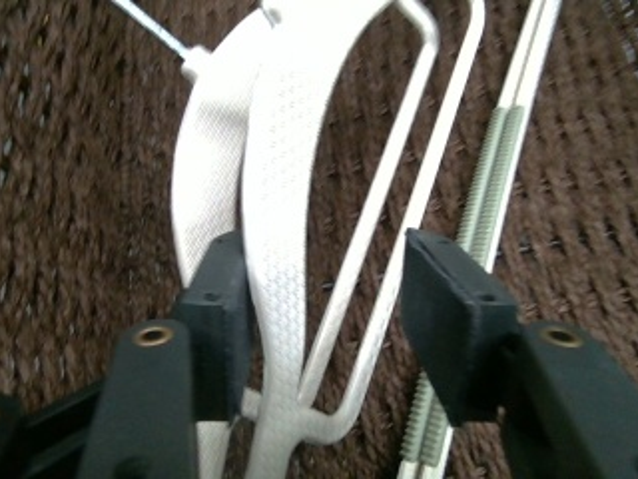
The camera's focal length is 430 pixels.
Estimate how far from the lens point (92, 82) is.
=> ~6.4 in
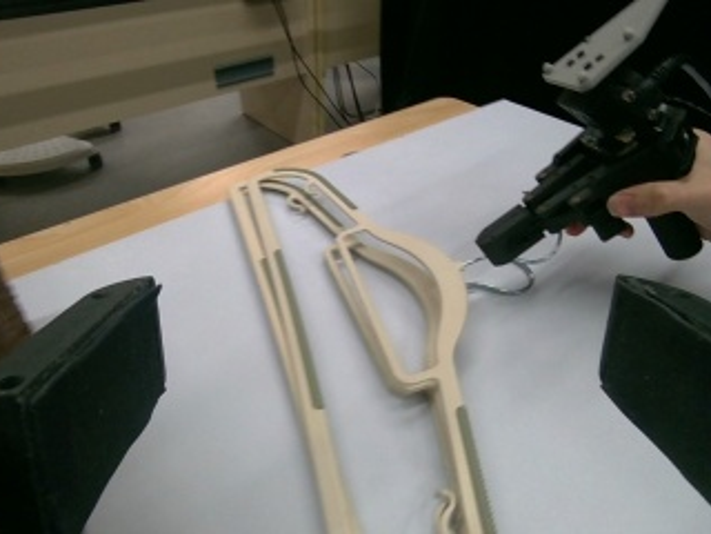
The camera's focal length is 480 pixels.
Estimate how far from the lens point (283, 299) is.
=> ~14.0 in
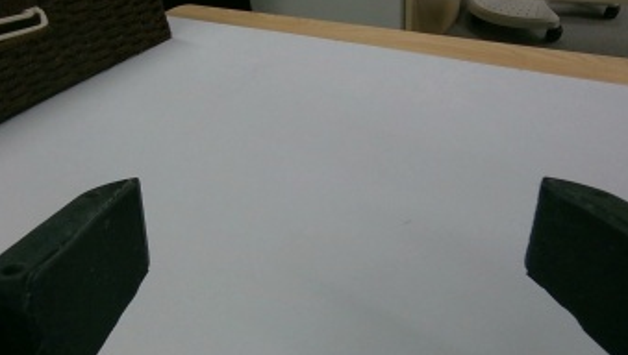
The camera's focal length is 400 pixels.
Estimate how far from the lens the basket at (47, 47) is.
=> ~16.4 in
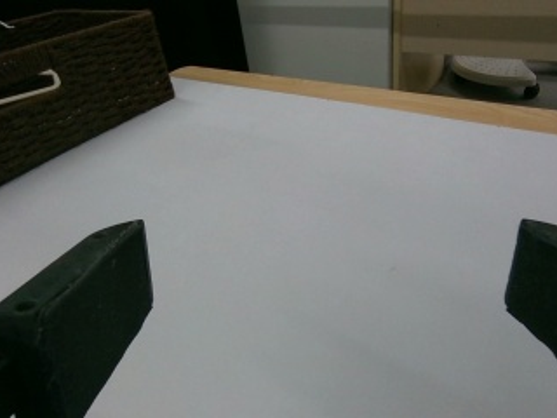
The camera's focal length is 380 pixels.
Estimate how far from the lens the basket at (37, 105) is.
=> ~17.0 in
